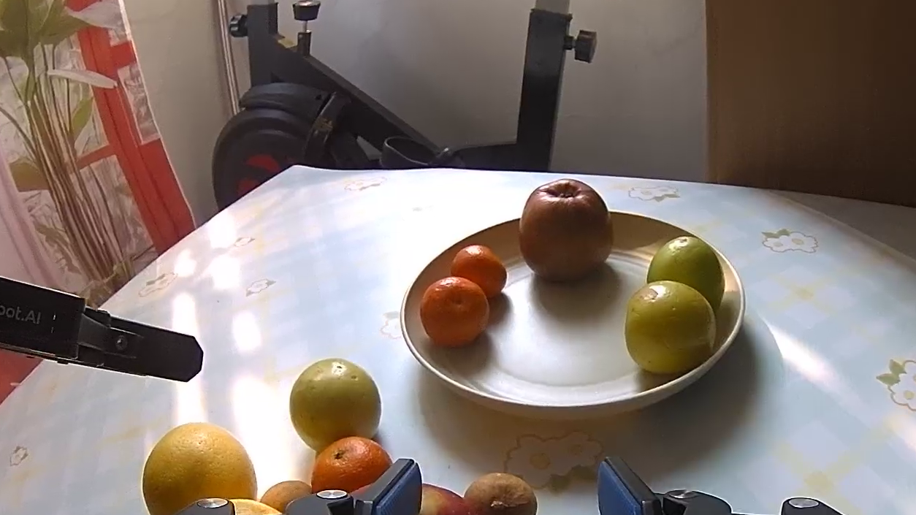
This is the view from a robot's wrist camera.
Looking at the picture, what's the actual width of the brown apple in m? Leave out the unit.
Answer:
0.058
How far into the scene is the brown apple, counting from the camera in m? Leave out the unit.
Answer:
0.322
